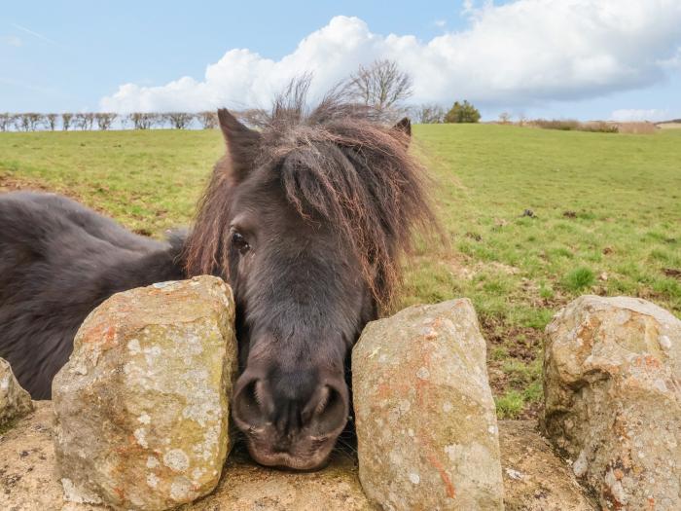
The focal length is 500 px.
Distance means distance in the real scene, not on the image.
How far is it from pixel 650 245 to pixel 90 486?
12.0 metres

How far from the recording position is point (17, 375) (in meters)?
3.66

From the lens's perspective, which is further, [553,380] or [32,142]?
[32,142]

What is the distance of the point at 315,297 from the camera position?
2.23 m

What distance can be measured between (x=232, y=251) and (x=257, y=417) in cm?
137

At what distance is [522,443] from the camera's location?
2.41 metres

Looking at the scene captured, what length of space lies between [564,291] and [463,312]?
634 cm

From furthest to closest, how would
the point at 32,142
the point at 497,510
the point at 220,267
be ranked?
the point at 32,142
the point at 220,267
the point at 497,510

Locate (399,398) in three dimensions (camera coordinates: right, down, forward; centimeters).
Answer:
(22, 54, 188)

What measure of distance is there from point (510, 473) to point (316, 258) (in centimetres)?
128

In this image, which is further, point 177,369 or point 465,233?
point 465,233

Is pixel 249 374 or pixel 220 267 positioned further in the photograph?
pixel 220 267

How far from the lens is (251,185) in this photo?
2820 millimetres

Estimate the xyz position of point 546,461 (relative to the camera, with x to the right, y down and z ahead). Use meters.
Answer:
(0.94, 0.94, 2.26)

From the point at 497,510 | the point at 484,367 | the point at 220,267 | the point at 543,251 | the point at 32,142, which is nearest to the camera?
the point at 497,510

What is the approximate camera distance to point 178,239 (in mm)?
4070

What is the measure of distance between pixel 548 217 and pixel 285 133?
13045 mm

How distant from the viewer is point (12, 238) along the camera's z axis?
425 cm

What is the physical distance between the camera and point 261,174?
283 centimetres

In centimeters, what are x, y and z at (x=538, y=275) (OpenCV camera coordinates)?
(342, 35, 855)

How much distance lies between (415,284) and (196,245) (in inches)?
181

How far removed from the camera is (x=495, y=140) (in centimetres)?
3894

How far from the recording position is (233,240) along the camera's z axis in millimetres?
2717
